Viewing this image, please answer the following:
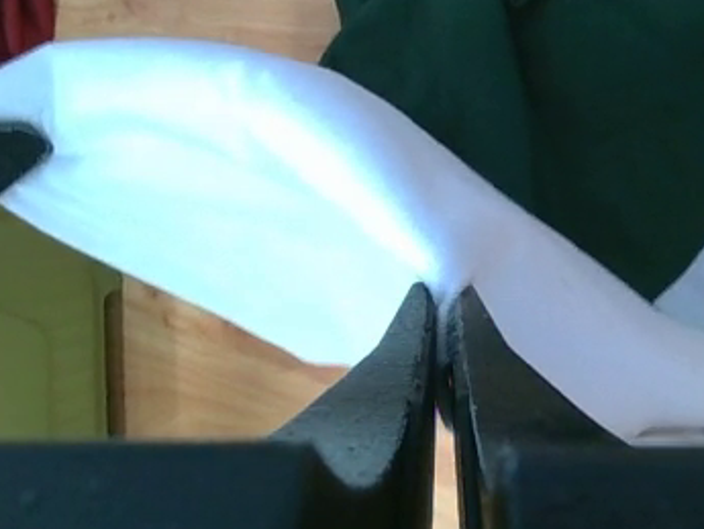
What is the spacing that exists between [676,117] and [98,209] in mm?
216

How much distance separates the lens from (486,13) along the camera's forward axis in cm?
32.5

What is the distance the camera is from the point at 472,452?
0.075 meters

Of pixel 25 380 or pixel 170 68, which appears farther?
pixel 25 380

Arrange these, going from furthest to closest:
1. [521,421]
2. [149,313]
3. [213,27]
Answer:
[149,313] → [213,27] → [521,421]

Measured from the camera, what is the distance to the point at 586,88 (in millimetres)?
318

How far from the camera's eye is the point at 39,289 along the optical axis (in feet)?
1.700

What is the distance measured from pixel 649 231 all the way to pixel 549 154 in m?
0.054

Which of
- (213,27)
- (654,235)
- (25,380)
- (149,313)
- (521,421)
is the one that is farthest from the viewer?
(149,313)

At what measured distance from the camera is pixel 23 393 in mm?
515

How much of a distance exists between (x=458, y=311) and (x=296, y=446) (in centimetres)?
9.3

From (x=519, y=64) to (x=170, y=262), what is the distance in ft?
0.548

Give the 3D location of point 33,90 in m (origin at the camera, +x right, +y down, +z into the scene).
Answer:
(-0.103, -0.057, 0.266)

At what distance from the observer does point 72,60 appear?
0.256 m

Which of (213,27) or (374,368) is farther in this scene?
(213,27)

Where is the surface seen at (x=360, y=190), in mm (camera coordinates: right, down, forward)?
(2, -17, 183)

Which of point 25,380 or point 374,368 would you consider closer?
point 374,368

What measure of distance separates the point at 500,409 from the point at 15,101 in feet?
0.763

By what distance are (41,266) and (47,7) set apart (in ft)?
0.618

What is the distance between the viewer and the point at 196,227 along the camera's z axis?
250 mm

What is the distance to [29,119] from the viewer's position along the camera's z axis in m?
0.271

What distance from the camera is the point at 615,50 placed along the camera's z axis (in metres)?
0.307

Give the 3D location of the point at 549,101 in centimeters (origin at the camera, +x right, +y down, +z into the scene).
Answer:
(8.5, -7.0, 32.7)
